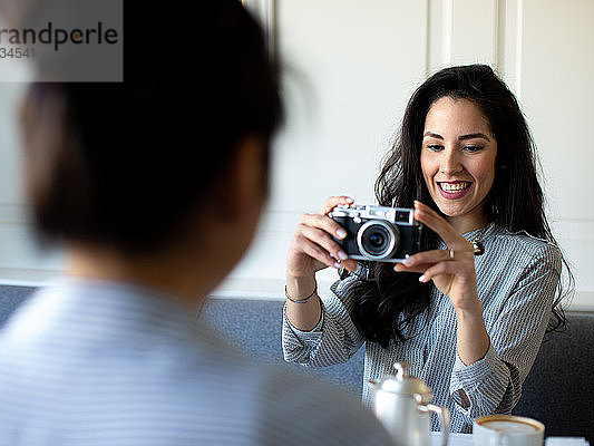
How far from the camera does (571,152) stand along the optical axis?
2.11 m

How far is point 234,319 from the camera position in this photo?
2106mm

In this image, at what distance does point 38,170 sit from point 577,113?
1.83 metres

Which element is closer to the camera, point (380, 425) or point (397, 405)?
point (380, 425)

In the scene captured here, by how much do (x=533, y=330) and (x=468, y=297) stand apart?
22 centimetres

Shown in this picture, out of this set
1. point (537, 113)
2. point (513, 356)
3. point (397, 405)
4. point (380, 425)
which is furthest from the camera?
point (537, 113)

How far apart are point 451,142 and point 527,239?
0.77 feet

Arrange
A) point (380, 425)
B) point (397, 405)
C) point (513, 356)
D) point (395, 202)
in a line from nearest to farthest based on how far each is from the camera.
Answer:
point (380, 425), point (397, 405), point (513, 356), point (395, 202)

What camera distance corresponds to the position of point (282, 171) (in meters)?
2.27

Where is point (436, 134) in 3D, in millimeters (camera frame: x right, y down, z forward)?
(269, -171, 1591)

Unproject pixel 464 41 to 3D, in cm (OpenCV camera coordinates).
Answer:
(43, -47, 213)

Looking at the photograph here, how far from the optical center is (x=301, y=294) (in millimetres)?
1487

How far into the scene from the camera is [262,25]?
1.85 feet

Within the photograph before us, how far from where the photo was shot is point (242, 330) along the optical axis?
2.10 m

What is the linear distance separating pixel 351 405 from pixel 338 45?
6.02ft

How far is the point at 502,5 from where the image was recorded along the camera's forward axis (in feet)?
6.96

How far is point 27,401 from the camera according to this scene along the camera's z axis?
0.48 meters

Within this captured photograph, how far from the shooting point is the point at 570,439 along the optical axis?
3.91 feet

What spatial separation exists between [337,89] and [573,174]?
655 millimetres

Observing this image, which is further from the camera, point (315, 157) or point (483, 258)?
point (315, 157)

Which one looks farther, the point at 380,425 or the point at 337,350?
the point at 337,350

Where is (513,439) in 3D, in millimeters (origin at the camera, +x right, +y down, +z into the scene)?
(275, 276, 1049)

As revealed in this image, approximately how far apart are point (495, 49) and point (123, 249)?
178cm
